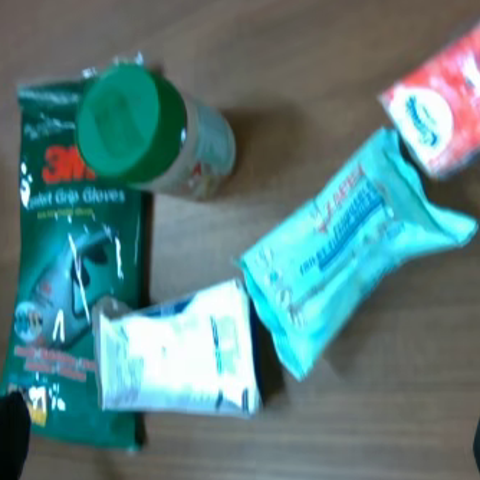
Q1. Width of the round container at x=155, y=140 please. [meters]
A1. Approx. 0.061m

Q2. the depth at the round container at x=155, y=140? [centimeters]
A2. Approx. 25.0cm

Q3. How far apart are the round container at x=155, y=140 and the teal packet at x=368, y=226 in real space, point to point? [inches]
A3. Approx. 4.7in

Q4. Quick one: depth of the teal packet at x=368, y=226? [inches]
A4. Approx. 9.0in

